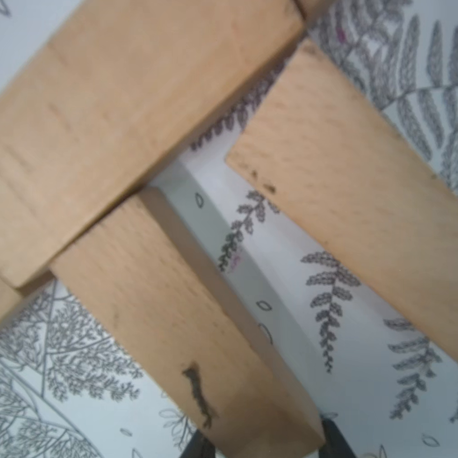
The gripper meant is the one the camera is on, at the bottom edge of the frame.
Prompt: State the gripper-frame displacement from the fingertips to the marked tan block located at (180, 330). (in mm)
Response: left by 19 millimeters, up by 44 millimeters, back by 7 millimeters

